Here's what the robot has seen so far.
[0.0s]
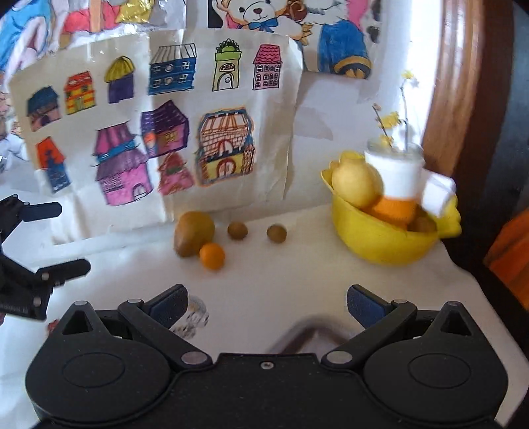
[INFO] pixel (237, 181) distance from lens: 14 in
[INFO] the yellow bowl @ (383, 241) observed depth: 11 in
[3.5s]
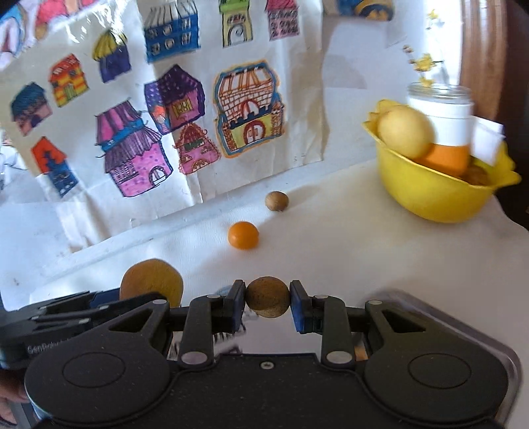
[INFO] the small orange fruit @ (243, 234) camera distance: 11 in
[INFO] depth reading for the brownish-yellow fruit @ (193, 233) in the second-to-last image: 12 in
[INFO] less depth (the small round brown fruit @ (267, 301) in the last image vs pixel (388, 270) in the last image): The small round brown fruit @ (267, 301) in the last image
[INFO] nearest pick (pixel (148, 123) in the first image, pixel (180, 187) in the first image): Pixel (148, 123) in the first image
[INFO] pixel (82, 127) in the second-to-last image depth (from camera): 8 in
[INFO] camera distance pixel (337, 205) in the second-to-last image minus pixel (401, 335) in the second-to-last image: 10 in
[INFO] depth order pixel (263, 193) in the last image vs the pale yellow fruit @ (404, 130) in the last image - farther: Pixel (263, 193) in the last image
